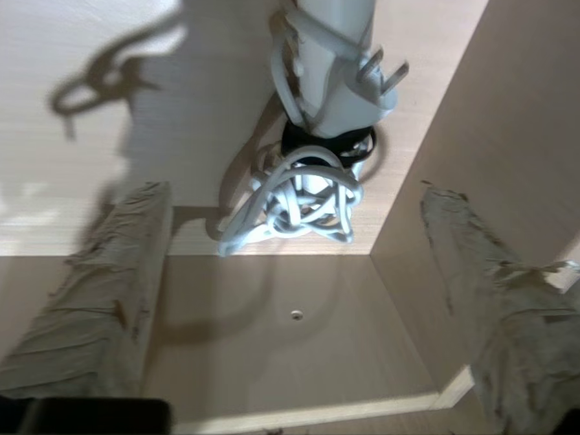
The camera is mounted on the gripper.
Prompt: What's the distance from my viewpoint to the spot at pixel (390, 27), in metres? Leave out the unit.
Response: 0.210

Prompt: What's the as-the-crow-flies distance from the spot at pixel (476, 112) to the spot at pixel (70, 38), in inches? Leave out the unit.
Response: 7.9

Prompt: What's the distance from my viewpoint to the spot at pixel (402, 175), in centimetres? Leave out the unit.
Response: 28.0

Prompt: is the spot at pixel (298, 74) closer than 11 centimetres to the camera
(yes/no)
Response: no

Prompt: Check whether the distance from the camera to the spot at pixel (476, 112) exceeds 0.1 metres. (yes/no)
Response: yes

